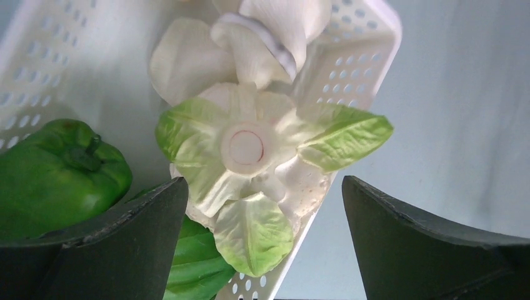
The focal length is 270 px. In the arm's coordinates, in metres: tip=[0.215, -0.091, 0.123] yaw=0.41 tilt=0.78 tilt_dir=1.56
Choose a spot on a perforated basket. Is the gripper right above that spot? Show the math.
Perforated basket: pixel (78, 44)
Going straight down, the gripper lands at: (261, 182)
Offset right in the picture ≈ -0.102 m
Offset up in the picture ≈ 0.087 m
Picture right, in the arm's axes = (cos(yaw), sin(yaw)) = (cos(0.41), sin(0.41)) = (0.917, 0.399)
Picture up, in the arm's axes = (-sin(yaw), cos(yaw)) = (-0.399, 0.917)
Move = offset right × picture right + offset up × picture up = -0.102 × (0.917, 0.399) + 0.087 × (-0.399, 0.917) = (-0.128, 0.039) m
Goal = tip + move = (0.215, -0.091) + (-0.128, 0.039) = (0.087, -0.052) m
Length of the move = √((-0.128)² + 0.039²) = 0.134 m
Lined up (within 0.02 m)? 0.134 ≥ 0.02, so no
